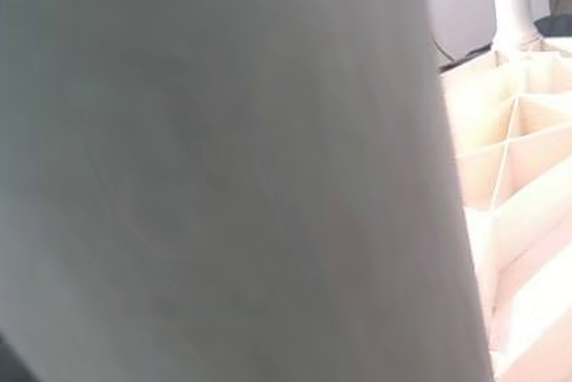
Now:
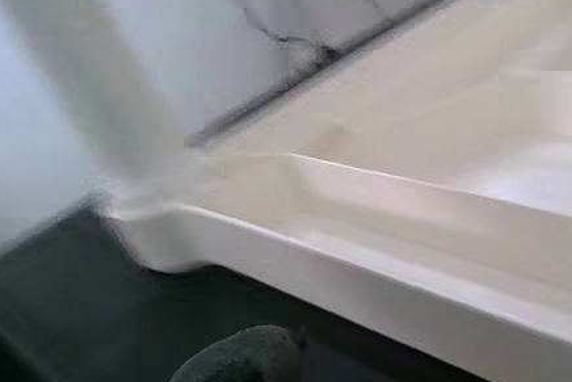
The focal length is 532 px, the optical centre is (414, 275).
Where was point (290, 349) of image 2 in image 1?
on the gripper
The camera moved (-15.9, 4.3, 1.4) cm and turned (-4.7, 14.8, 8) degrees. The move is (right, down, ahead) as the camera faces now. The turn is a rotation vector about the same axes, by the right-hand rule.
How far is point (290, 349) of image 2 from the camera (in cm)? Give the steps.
In image 1: it moves with the camera, so can't triangulate
Estimated depth: about 9.3 cm
